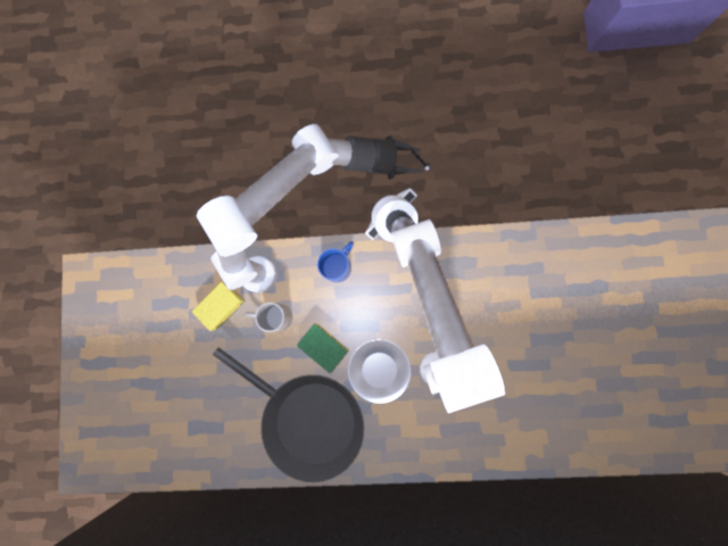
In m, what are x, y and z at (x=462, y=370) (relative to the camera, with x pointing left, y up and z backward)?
(-0.108, -0.107, -0.472)

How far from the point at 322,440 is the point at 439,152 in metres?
1.39

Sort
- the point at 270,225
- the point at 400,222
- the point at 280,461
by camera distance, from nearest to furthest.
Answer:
1. the point at 400,222
2. the point at 280,461
3. the point at 270,225

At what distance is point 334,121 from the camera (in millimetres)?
1991

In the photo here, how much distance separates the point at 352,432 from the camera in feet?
3.33

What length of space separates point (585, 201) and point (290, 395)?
1542 mm

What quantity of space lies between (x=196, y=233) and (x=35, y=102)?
1069mm

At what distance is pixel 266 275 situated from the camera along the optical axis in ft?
3.40

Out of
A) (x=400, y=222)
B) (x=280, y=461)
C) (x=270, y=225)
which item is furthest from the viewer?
(x=270, y=225)

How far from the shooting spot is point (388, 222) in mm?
774

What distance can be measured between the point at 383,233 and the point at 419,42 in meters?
1.57

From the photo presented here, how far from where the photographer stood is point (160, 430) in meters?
1.05

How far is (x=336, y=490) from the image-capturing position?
127.5cm

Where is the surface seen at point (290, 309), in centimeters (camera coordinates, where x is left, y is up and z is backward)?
(18.1, -9.1, -105.8)

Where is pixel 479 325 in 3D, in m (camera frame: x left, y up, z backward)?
(-0.276, -0.126, -1.025)

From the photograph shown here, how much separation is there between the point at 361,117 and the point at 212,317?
1.31 m

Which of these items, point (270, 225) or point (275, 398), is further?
point (270, 225)

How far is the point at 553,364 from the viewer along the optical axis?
39.52 inches

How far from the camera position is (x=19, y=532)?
1.90 m

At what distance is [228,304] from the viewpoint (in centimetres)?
103.1

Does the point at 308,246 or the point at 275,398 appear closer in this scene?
the point at 275,398

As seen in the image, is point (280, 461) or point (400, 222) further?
point (280, 461)

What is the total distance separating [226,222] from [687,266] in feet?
3.38
